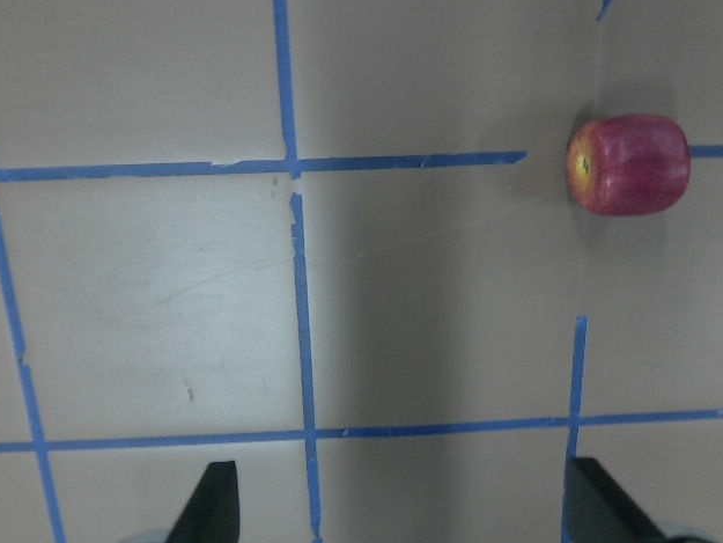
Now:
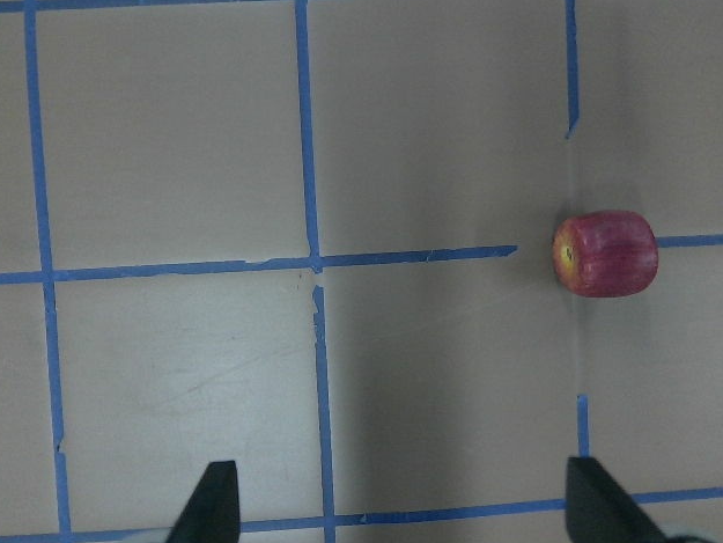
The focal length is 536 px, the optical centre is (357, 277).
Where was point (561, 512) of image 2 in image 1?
[546, 430]
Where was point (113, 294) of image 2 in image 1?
[63, 198]
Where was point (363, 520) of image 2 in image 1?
[345, 434]
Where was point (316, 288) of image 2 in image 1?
[294, 196]
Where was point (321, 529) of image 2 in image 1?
[301, 442]
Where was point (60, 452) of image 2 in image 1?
[24, 364]
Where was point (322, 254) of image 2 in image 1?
[300, 156]
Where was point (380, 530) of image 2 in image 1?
[360, 444]
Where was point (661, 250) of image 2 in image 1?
[692, 163]
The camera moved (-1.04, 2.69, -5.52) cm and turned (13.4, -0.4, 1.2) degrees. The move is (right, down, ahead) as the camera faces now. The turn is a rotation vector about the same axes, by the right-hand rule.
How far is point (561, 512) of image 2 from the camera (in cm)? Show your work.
In image 1: (546, 430)
Lens distortion: small
Corrected for the turn = (546, 430) rotated by (-13.4, 0.4, -1.2) degrees = (575, 574)
Disparity in y = 574 - 512 = 62 px
Pixels from centre = 574 - 277 = 297 px
Depth = (focal length * move down - pixels from centre * move ahead) / disparity = (536 * 2.69 - 297 * (-5.52)) / 62 = (1441.84 - (-1639.44)) / 62 = 3081.28 / 62 = 49.7 cm
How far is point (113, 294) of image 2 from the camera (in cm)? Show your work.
In image 1: (63, 198)
Lens distortion: small
Corrected for the turn = (63, 198) rotated by (-13.4, 0.4, -1.2) degrees = (69, 330)
Disparity in x = 69 - 113 = -44 px
Pixels from centre = 69 - 357 = -288 px
Depth = (focal length * move right - pixels from centre * move ahead) / disparity = (536 * (-1.04) - (-288) * (-5.52)) / (-44) = (-557.44 - 1589.76) / (-44) = -2147.2 / (-44) = 48.8 cm
